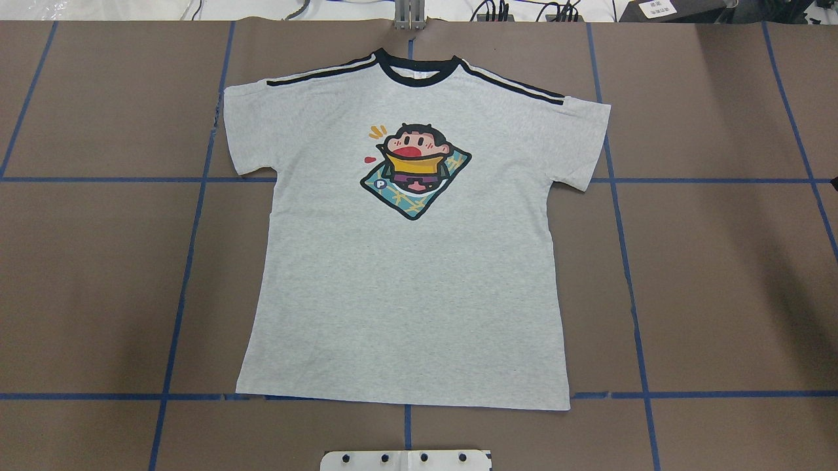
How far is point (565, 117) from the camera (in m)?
0.949
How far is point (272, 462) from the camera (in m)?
0.721
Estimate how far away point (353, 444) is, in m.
0.730
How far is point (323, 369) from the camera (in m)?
0.768
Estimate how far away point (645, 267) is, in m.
0.839
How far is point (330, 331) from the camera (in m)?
0.790
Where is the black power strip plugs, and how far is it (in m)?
(567, 12), 1.131 m
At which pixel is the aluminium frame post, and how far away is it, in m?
(410, 14), 0.992 m
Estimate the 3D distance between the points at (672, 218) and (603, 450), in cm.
44.6
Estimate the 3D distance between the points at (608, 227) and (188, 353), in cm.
78.5
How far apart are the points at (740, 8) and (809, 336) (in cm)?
82.8
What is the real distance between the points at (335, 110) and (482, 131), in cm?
30.7
